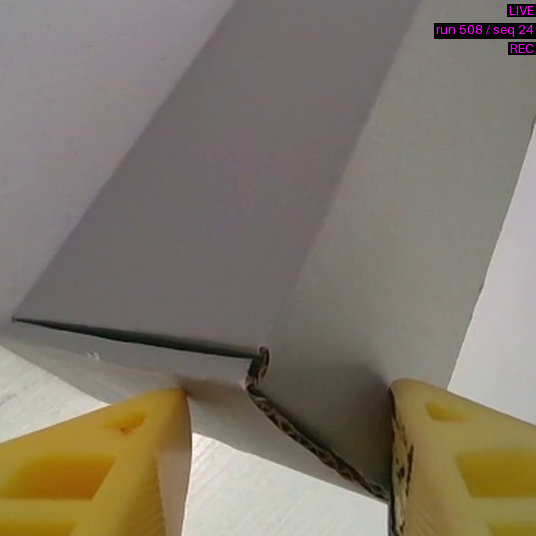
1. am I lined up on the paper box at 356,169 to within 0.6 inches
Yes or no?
no
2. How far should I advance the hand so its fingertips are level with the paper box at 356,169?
~0.8 inches
